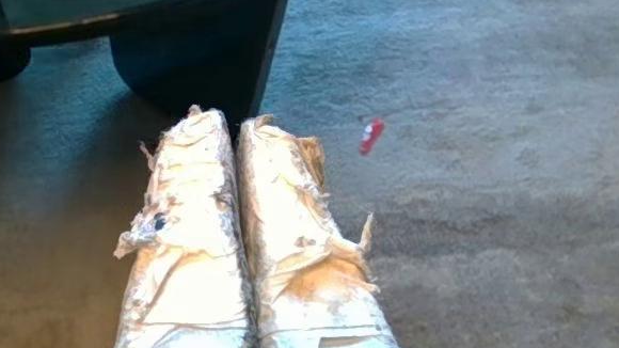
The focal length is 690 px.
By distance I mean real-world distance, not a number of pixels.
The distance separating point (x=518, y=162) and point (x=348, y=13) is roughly 37 cm.
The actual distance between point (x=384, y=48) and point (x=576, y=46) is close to 29 cm.
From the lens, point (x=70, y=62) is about 103 cm away.
